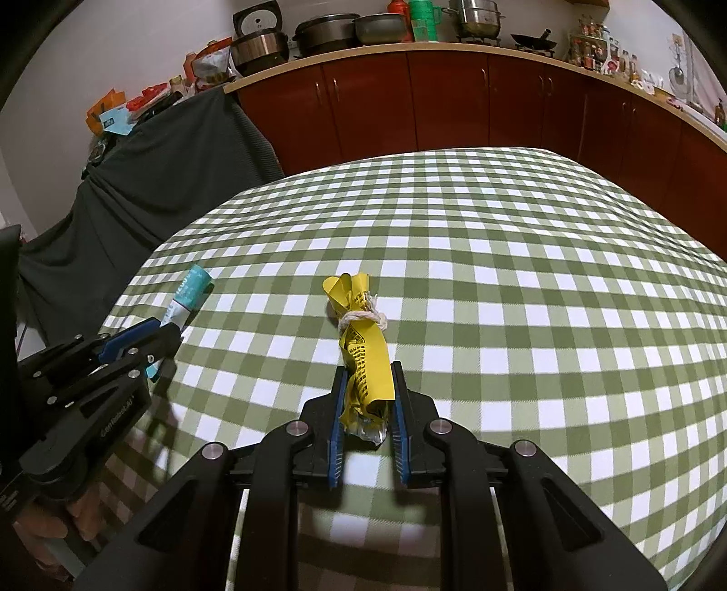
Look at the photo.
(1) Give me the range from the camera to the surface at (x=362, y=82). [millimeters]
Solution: roughly 854 mm
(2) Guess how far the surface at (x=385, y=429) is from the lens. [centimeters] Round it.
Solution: roughly 11 cm
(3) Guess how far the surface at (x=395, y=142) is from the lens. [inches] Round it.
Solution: roughly 42 in
